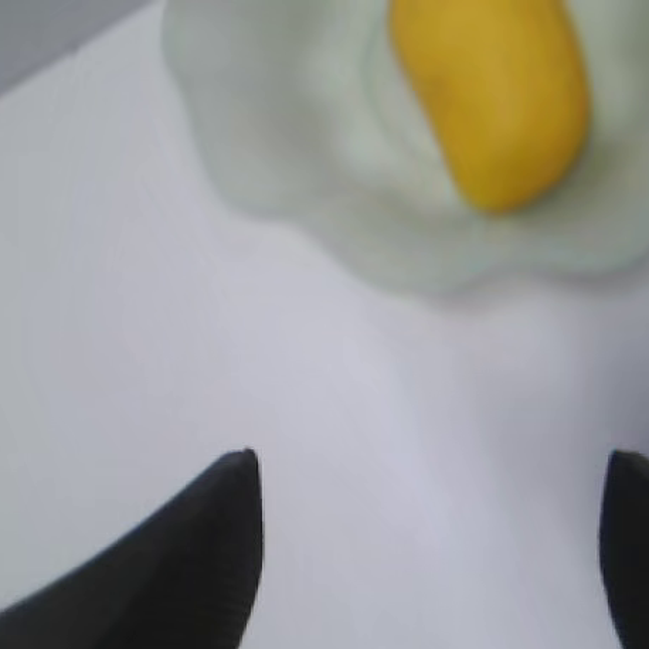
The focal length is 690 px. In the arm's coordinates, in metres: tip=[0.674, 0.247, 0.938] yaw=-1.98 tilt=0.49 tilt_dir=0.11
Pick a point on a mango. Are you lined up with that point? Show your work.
Mango: pixel (495, 67)
Going straight down, the gripper lands at: (521, 429)
Offset right in the image ≈ -0.004 m
Offset up in the image ≈ 0.122 m
Image right, in the arm's axes = (cos(yaw), sin(yaw)) = (cos(-1.98), sin(-1.98)) = (-0.398, -0.917)
Image up, in the arm's axes = (-sin(yaw), cos(yaw)) = (0.917, -0.398)
Move = offset right * image right + offset up * image up = -0.004 * (-0.398, -0.917) + 0.122 * (0.917, -0.398) = (0.113, -0.045) m
Target = tip + move = (0.674, 0.247) + (0.113, -0.045) = (0.787, 0.202) m
Distance to move = sqrt(0.113^2 + (-0.045)^2) = 0.122 m
Lined up (within 0.02 m)? 0.122 >= 0.02, so no
